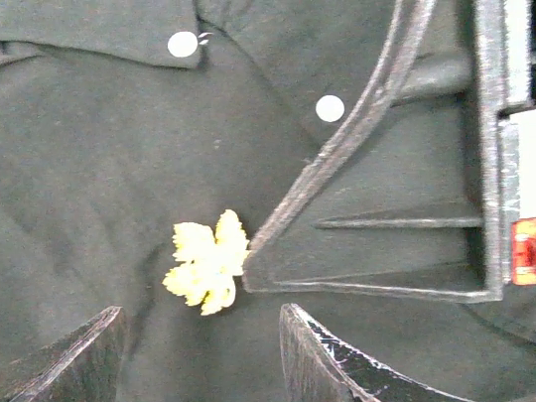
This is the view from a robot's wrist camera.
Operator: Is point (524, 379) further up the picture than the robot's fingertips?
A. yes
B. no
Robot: B. no
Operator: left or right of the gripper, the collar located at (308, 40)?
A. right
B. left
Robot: A. right
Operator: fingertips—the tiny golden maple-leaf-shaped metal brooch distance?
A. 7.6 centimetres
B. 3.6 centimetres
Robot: B. 3.6 centimetres
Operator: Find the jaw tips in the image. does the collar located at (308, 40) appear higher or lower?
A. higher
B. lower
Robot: A. higher
